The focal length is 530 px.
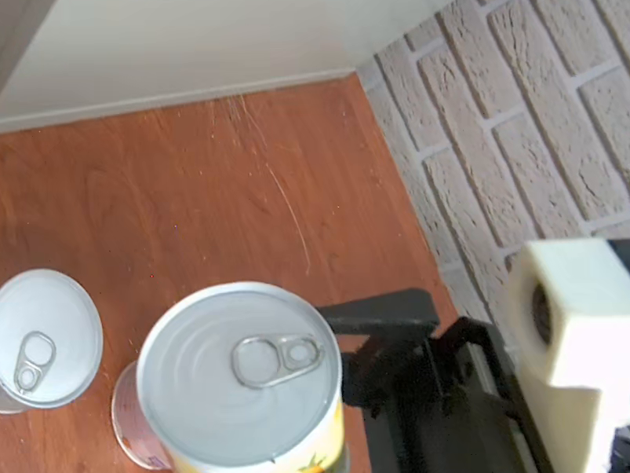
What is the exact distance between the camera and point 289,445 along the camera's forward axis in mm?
181

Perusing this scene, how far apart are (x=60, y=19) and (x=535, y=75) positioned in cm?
61.0

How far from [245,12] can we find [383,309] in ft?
0.808

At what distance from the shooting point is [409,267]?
0.734m

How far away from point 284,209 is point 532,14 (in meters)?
0.374

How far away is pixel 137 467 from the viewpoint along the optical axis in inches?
14.50

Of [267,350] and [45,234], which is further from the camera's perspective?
[45,234]

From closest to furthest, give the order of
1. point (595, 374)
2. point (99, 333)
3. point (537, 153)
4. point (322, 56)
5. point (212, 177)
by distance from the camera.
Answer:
point (595, 374), point (99, 333), point (212, 177), point (322, 56), point (537, 153)

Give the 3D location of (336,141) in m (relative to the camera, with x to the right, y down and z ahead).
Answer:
(0.019, -0.110, 0.703)

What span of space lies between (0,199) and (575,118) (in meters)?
0.642

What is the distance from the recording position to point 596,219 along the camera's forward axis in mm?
741

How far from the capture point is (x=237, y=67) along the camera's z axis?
513 mm

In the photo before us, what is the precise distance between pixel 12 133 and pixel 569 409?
36.0 centimetres

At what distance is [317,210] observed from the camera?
2.056 ft

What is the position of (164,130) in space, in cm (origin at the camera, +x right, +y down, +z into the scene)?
(-14.1, -9.4, 48.4)

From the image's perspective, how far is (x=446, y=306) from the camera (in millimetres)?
772

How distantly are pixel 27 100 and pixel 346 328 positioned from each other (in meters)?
0.256

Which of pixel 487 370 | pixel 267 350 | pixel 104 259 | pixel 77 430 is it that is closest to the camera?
pixel 267 350

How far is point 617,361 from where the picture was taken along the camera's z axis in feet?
0.572

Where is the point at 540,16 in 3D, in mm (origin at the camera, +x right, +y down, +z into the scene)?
(239, -238, 723)

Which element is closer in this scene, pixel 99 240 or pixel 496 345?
pixel 496 345

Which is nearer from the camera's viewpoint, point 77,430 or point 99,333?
point 99,333

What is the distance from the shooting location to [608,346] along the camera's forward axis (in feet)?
0.563
